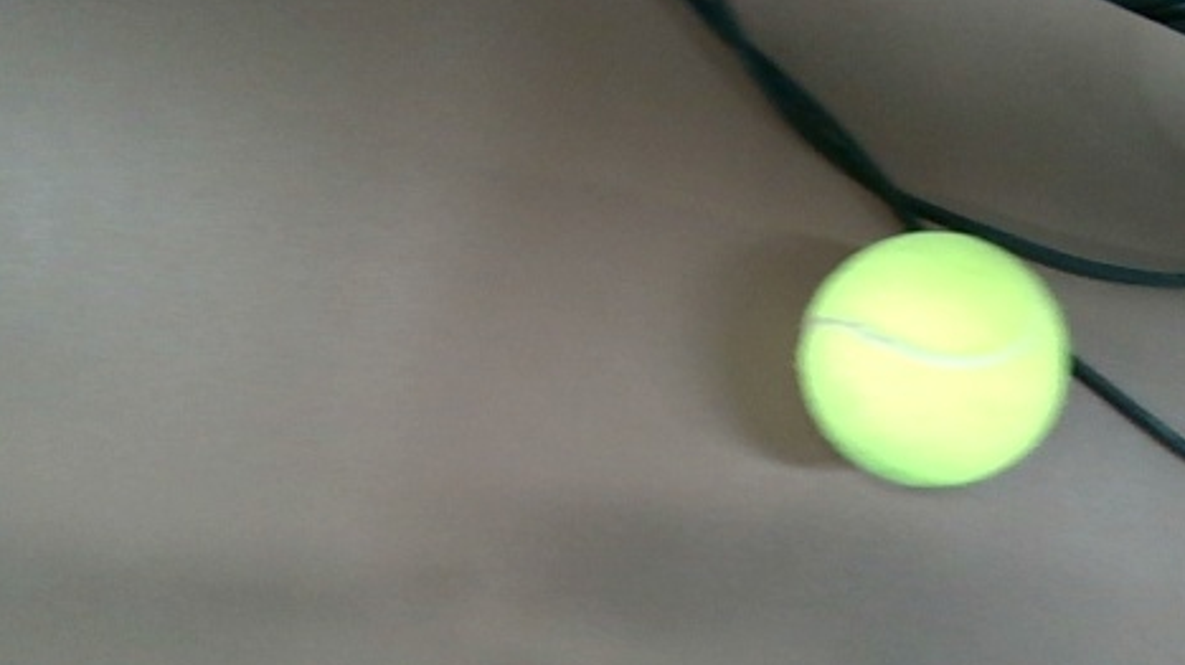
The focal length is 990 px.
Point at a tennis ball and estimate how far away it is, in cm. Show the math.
Location: (932, 361)
Endpoints: (798, 359), (1069, 359)
Size in pixels = 1069 - 798 = 271 px
Real size: about 6.7 cm
Depth = focal length * real size / size in pixels = 990 * 6.7 / 271 = 24.5 cm
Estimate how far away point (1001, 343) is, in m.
0.234
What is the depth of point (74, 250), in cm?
24.3
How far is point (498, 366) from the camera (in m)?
0.268
